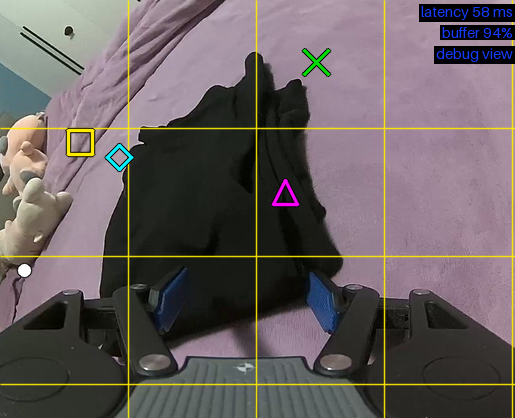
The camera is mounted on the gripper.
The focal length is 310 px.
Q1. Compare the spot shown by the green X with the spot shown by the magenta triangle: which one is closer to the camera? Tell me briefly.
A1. The spot shown by the magenta triangle, it seems.

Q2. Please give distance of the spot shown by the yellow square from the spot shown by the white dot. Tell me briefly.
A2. It comes to 554 millimeters.

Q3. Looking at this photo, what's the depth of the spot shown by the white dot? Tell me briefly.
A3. Maybe 901 millimeters.

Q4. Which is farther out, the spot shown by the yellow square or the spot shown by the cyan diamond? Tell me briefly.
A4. That's the spot shown by the yellow square.

